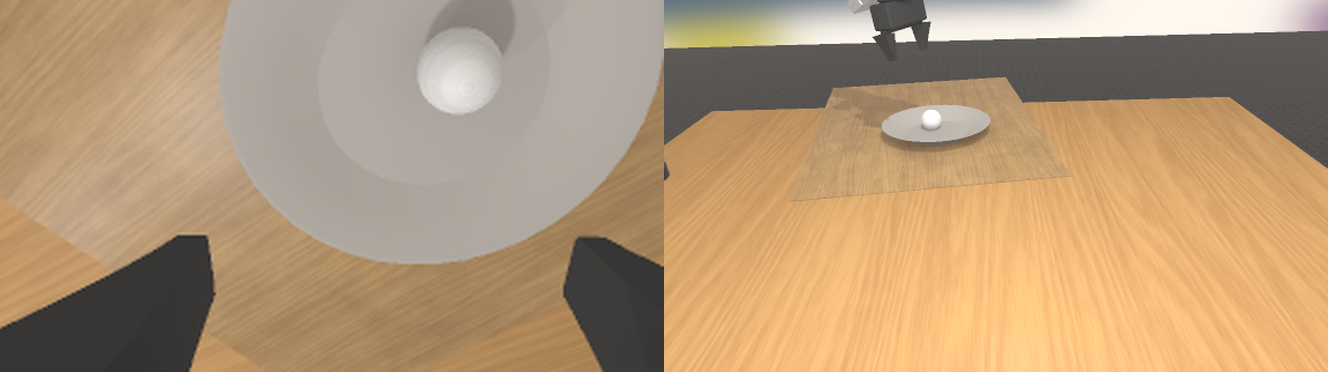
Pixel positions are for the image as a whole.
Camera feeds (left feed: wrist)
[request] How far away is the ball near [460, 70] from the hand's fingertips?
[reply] 12.6 cm
